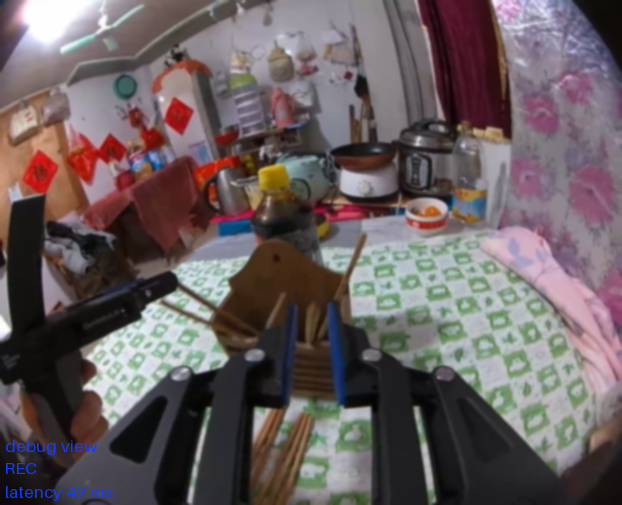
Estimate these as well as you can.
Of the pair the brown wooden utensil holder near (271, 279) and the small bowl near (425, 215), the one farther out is the small bowl.
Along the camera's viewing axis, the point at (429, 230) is 55.3 centimeters out.
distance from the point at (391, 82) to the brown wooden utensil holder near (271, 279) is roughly 214.4 centimeters
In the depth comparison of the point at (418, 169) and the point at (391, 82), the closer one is the point at (418, 169).
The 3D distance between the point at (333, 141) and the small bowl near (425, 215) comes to 193.0 centimeters.
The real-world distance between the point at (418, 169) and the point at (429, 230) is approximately 29.3 centimeters.
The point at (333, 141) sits 223.9 centimeters from the camera.
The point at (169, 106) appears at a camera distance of 189.0 centimeters.
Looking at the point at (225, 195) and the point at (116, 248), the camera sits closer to the point at (225, 195).
